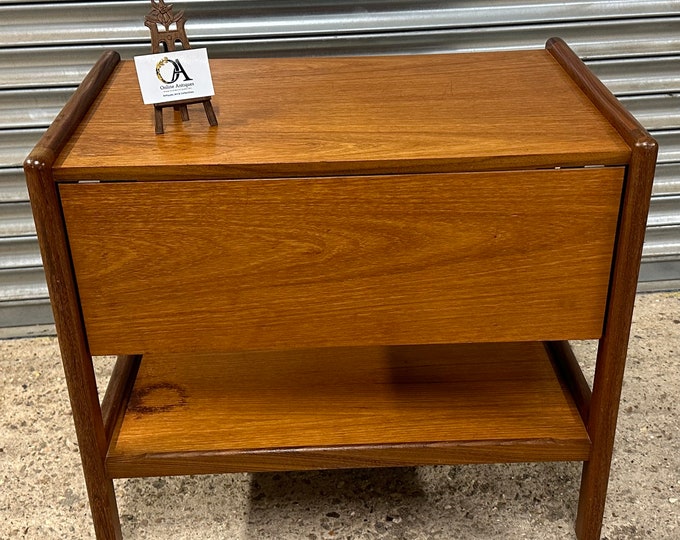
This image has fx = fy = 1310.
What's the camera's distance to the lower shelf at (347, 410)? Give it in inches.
roughly 64.5 in

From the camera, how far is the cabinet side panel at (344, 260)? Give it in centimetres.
roughly 146.3 cm

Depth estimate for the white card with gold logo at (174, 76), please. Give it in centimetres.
roughly 147.6 cm

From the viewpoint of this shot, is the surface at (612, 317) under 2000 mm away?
yes

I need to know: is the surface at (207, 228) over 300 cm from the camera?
no

